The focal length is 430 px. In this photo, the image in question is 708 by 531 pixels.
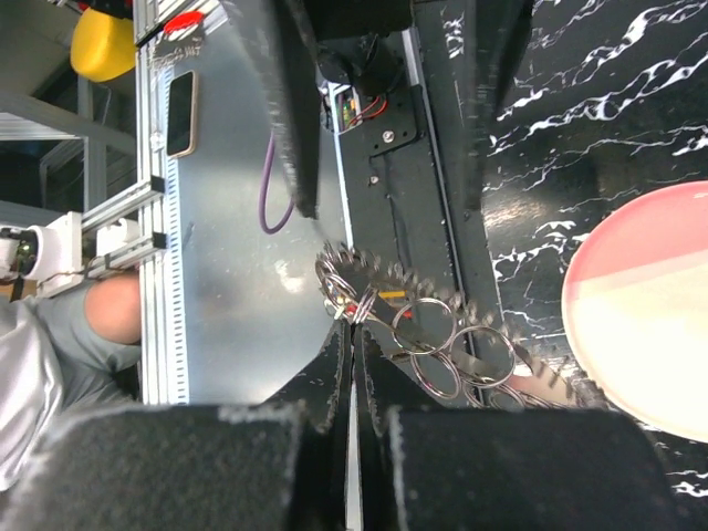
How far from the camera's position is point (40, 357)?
2.941 ft

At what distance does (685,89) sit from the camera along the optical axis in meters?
0.38

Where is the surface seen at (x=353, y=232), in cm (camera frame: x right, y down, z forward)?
(-0.6, -4.7, 54.6)

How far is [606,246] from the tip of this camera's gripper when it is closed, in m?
0.33

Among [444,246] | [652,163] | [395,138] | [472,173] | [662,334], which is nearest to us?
[472,173]

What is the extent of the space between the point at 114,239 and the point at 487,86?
891 mm

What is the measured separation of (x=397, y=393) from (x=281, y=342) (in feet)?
1.75

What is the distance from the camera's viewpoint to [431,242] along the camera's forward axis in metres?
0.49

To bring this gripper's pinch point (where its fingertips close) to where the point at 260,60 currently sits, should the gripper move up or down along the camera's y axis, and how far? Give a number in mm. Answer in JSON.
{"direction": "up", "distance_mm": 80}

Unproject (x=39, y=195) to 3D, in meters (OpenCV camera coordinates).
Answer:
(-1.797, -0.422, 2.412)

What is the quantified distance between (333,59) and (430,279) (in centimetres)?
25.4

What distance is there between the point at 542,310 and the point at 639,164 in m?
0.16

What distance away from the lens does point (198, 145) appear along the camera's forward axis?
0.74 m

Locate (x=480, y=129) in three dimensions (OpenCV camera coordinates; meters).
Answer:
(0.034, -0.039, 0.120)

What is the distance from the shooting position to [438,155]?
0.50 m

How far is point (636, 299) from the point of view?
373 millimetres

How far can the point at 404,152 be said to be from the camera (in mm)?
519

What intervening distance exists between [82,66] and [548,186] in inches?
91.51

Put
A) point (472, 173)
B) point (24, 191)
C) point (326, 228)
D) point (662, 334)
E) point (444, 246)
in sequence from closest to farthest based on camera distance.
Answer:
point (472, 173) → point (662, 334) → point (444, 246) → point (326, 228) → point (24, 191)

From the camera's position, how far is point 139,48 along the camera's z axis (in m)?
0.89

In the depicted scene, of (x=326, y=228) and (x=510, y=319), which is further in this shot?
(x=326, y=228)

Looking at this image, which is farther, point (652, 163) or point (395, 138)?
point (395, 138)

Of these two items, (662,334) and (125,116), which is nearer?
(662,334)

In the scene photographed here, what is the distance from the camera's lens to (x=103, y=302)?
843 millimetres

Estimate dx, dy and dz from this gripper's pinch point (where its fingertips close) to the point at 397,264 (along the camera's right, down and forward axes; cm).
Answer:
(4.8, -2.6, 35.8)

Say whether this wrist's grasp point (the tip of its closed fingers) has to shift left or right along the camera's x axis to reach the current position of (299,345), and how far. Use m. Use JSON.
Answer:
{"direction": "left", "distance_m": 0.077}

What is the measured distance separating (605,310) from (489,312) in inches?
4.24
